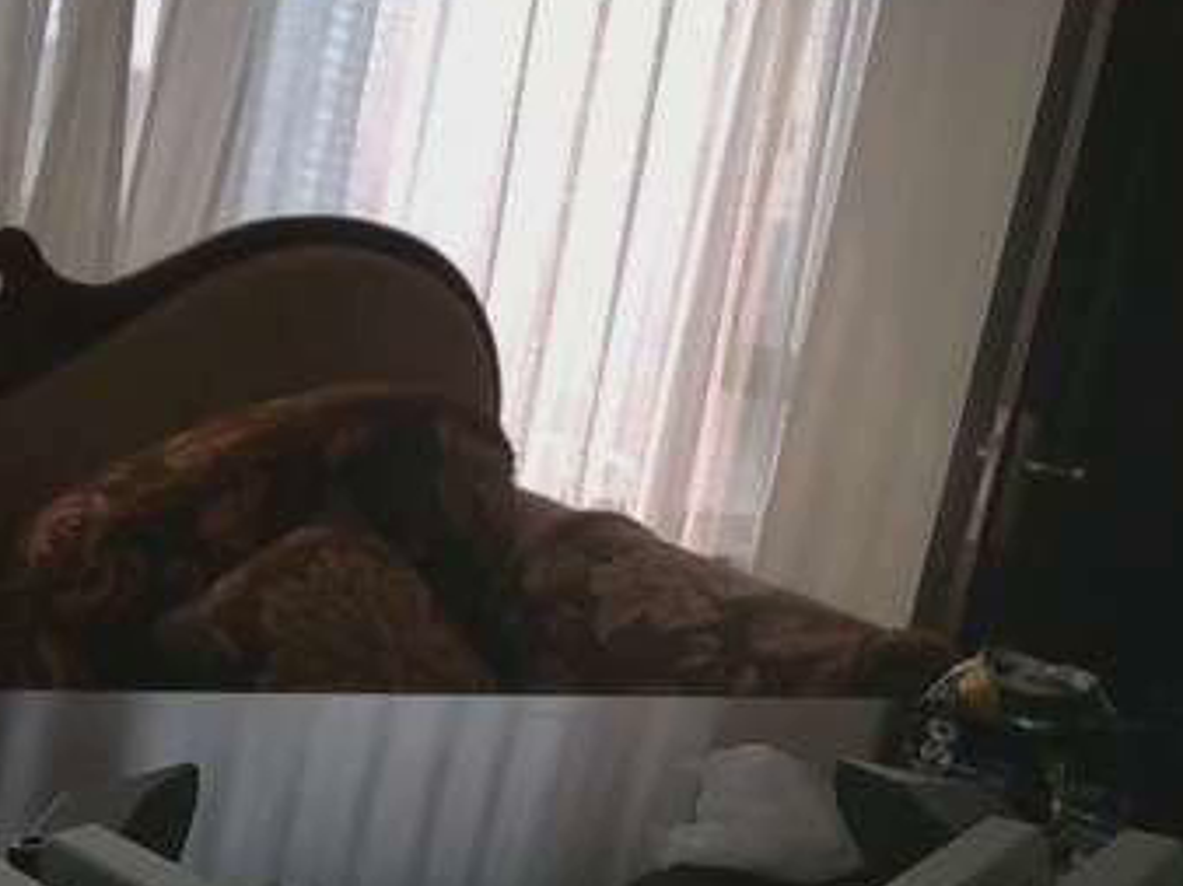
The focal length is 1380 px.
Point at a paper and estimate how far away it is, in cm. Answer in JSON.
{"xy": [761, 810], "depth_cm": 56.0}
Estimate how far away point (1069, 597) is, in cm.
241.5
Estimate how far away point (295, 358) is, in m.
1.925
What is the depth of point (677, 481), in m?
3.292
